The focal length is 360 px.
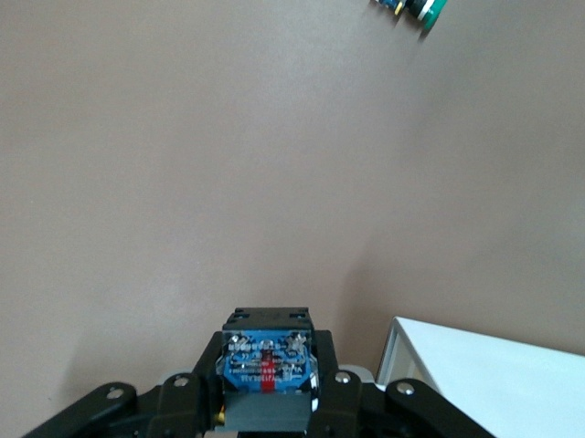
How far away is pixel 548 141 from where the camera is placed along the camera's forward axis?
17.17 inches

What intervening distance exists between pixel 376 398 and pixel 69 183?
481mm

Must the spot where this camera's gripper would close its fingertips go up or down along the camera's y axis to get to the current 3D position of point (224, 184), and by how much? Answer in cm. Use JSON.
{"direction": "up", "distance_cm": 10.6}

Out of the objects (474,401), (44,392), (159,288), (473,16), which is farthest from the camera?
(44,392)

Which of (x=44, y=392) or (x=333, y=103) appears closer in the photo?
(x=333, y=103)

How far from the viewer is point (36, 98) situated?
0.44m

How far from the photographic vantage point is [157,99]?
43.6 cm

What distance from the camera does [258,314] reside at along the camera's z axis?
154 mm

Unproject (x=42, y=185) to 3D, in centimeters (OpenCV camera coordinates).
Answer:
(-32.9, -4.5, 45.7)

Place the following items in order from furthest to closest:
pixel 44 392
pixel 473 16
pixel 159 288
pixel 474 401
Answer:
pixel 44 392
pixel 159 288
pixel 473 16
pixel 474 401

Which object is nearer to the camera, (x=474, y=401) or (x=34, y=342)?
(x=474, y=401)

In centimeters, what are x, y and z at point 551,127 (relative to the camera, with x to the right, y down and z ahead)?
(31.8, -11.5, 43.3)

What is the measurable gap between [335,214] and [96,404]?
37.7 cm

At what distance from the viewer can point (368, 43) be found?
42.0 cm

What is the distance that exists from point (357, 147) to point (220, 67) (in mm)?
194

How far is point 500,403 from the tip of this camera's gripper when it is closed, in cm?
26.5

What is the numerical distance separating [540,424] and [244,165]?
39.3cm

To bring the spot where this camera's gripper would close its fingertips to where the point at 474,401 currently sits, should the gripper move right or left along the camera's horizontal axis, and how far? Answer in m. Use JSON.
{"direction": "right", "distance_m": 0.167}

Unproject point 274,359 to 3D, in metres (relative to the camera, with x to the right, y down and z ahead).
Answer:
(-0.008, 0.053, 0.135)

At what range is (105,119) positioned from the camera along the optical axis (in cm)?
44.1

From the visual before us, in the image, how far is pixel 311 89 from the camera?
43.1 cm

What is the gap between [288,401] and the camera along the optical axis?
0.13 meters

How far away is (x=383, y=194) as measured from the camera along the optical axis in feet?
1.48

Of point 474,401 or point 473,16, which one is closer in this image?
point 474,401

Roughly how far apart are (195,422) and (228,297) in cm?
40.0

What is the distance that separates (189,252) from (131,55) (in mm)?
255

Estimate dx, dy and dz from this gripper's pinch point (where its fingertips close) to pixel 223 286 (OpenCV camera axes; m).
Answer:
(-0.085, 0.029, 0.314)
